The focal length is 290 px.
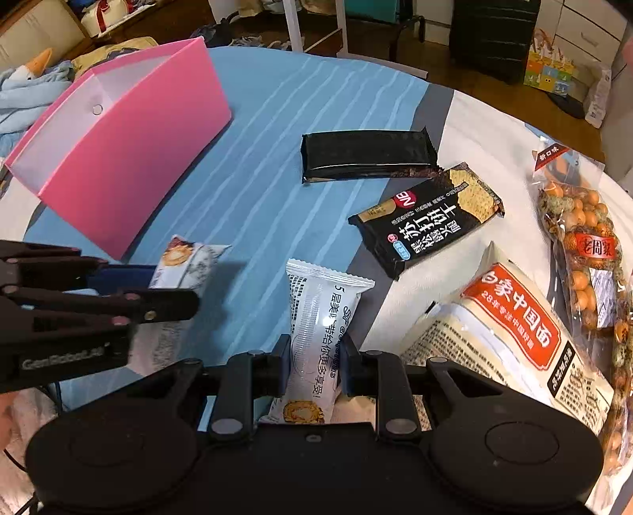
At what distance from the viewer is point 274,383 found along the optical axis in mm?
96

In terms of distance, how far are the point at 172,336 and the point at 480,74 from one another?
1.49 metres

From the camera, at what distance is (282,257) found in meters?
0.22

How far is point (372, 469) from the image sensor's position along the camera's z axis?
4.6 centimetres

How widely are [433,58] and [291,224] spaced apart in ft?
4.44

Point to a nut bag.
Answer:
[586,246]

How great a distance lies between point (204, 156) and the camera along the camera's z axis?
283 mm

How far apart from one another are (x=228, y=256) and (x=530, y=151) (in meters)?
0.33

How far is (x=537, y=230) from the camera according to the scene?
195 millimetres

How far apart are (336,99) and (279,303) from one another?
0.769 ft

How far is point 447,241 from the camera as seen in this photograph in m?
0.19

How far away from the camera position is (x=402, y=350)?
0.16 m

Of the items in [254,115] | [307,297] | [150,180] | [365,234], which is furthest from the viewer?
[254,115]

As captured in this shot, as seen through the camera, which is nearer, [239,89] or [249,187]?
[249,187]

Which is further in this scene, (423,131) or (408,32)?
(408,32)

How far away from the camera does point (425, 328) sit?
160 mm

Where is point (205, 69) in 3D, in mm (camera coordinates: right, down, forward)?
(-103, -198, 221)

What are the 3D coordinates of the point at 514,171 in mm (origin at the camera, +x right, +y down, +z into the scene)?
(194, -99, 222)

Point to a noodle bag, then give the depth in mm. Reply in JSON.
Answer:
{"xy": [510, 337], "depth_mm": 133}
